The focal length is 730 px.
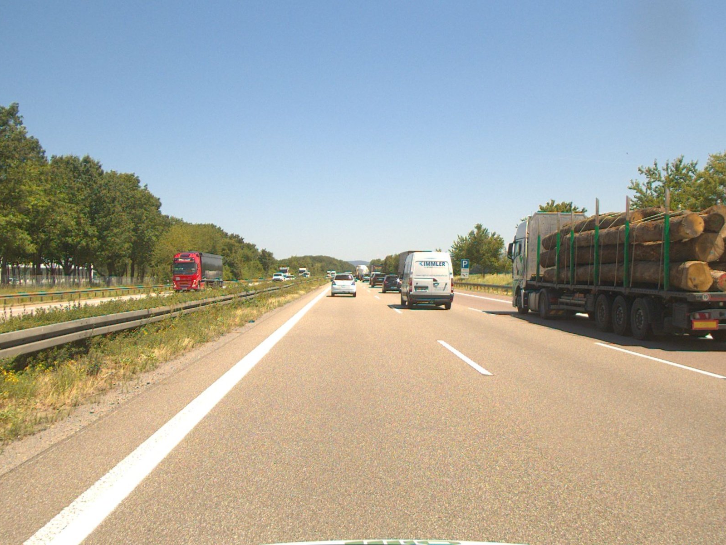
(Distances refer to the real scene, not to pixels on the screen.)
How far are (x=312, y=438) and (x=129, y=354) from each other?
22.5 feet

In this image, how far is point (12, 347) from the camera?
30.2 ft

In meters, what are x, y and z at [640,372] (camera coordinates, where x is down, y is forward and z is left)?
(1.58, 12.22, -4.62)

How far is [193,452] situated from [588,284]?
18.4 meters

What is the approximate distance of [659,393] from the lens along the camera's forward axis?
989cm

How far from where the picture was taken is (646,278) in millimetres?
18424

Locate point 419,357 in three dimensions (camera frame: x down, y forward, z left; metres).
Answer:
(1.53, 13.88, -1.06)

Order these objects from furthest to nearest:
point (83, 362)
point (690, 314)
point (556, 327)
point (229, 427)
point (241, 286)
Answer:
point (241, 286) → point (556, 327) → point (690, 314) → point (83, 362) → point (229, 427)

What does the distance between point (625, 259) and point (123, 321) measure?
1357 cm

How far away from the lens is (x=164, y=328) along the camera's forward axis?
55.2 ft

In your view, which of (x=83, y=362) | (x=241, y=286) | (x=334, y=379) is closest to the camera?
(x=334, y=379)

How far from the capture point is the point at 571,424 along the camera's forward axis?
7638mm

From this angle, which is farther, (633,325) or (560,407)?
(633,325)

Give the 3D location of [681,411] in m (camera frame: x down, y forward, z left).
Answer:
(1.54, 8.55, -3.72)

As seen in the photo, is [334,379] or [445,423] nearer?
[445,423]

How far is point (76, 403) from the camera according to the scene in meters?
8.90

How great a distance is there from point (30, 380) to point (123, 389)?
144cm

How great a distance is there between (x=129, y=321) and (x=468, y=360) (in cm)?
649

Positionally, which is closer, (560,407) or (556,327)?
(560,407)

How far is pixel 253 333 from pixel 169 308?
2389mm

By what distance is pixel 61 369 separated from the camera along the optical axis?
1070 cm

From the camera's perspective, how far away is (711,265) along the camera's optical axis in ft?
49.8

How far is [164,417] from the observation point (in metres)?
7.82
